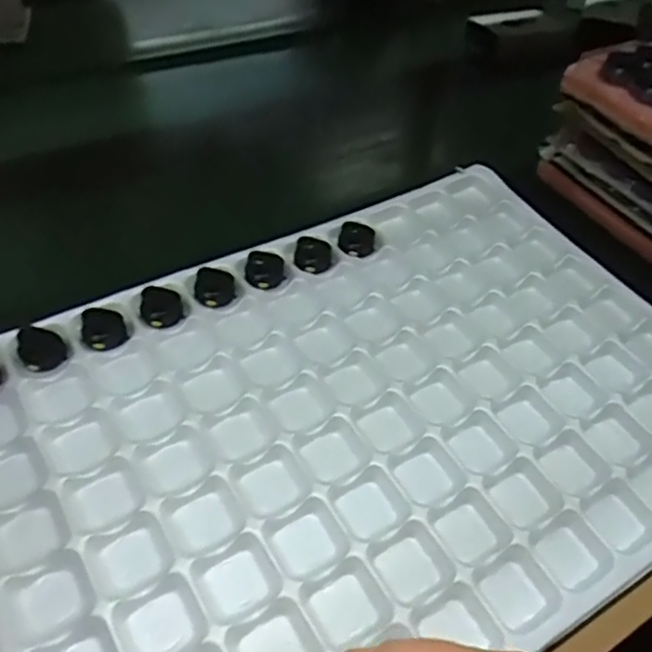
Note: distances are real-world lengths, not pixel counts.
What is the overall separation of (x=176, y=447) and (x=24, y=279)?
71.8 cm

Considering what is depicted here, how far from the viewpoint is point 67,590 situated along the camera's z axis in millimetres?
360

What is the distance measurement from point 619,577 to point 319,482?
18.2 centimetres

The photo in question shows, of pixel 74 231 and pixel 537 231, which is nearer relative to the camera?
pixel 537 231

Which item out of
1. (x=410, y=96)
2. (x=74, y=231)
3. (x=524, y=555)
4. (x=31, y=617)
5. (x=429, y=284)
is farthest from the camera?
(x=410, y=96)

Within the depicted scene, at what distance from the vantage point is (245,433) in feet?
1.434

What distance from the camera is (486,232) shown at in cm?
60.6

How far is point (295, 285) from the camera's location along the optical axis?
53.0cm

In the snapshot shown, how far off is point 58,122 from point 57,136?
26 millimetres

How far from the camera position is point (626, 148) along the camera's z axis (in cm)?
57.1

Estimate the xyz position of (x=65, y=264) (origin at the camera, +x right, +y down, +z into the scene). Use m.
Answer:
(-0.402, -0.095, 1.025)

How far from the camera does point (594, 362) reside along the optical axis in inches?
19.43

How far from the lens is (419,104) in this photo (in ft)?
3.576

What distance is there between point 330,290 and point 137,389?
16.9cm

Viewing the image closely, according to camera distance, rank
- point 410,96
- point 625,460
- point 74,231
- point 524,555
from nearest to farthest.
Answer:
point 524,555 < point 625,460 < point 74,231 < point 410,96

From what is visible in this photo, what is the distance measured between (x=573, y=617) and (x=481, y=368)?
0.591ft

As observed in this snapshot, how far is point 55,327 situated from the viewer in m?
0.472

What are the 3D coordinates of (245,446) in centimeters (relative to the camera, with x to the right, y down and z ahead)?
(-5.2, 7.8, 43.1)

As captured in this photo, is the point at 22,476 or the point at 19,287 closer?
the point at 22,476

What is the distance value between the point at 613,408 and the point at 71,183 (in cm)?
80.4

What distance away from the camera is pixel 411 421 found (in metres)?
0.449

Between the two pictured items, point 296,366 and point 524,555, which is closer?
point 524,555

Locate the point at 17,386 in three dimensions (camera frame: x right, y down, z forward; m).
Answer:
(-0.204, 0.040, 0.438)
